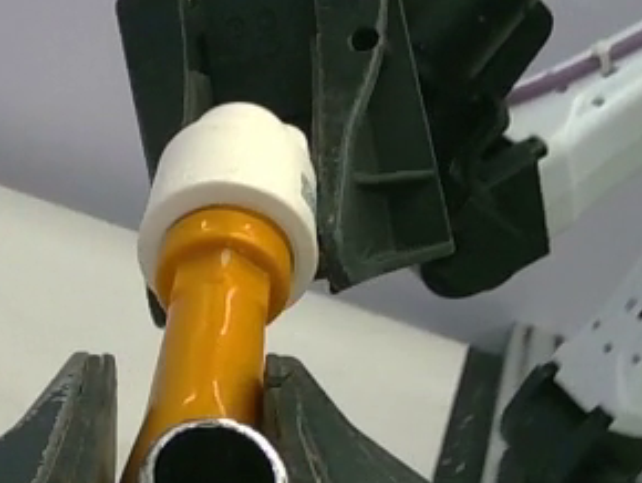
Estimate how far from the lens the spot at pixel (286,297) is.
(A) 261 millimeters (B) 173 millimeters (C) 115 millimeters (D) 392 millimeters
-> B
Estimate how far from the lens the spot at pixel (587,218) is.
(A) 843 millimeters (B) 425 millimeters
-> A
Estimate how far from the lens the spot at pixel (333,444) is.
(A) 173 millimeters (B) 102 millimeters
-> B
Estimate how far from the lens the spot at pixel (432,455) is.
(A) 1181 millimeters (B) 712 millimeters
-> B
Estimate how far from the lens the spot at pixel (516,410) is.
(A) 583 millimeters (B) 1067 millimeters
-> A
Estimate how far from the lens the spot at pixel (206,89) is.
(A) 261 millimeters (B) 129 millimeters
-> A
